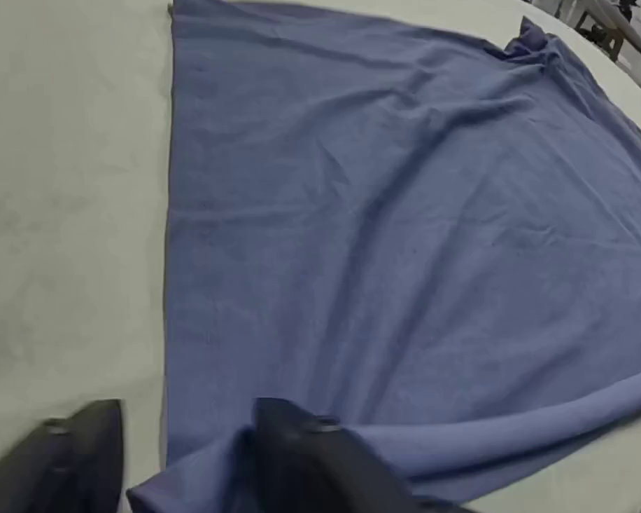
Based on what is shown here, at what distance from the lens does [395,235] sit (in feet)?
0.701

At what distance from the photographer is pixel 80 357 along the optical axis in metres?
0.128

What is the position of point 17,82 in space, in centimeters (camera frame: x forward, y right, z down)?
(20.5, -20.9, -12.8)

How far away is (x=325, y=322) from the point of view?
6.71 inches

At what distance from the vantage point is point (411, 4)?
53.1 centimetres

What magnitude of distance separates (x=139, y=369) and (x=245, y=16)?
344 mm

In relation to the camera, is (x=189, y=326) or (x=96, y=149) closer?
(x=189, y=326)

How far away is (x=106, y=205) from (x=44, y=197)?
0.111 feet

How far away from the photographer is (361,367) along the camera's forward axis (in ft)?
0.539

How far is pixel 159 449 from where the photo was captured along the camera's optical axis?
12.2 cm

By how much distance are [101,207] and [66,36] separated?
0.220 meters

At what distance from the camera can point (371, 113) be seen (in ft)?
0.909

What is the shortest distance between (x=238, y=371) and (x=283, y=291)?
0.041 m

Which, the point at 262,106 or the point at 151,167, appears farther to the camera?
the point at 262,106

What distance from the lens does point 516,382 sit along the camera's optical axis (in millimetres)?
185

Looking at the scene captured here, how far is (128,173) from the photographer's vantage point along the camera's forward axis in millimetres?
185

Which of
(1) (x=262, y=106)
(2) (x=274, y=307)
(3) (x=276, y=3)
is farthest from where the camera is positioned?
(3) (x=276, y=3)

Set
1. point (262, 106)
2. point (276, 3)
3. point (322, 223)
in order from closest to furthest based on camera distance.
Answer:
point (322, 223) → point (262, 106) → point (276, 3)

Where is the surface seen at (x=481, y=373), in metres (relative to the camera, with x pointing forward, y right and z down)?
(0.182, 0.080, 0.055)

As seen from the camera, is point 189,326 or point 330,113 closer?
point 189,326

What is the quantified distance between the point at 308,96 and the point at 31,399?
25.3cm

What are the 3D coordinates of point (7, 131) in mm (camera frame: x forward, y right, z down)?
(176, -184, -76)

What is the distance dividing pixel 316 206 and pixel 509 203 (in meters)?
0.151
